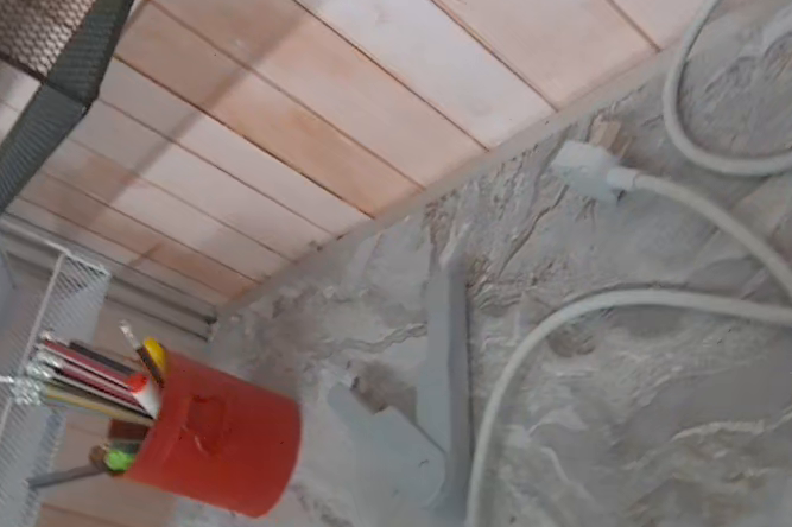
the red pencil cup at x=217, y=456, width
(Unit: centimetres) 10.8 centimetres
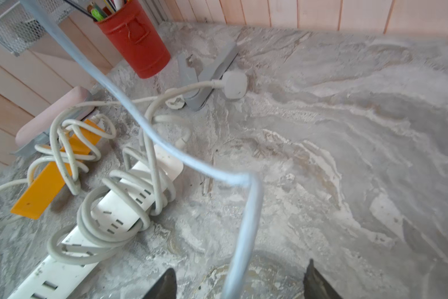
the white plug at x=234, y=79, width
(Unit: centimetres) 3.5 centimetres
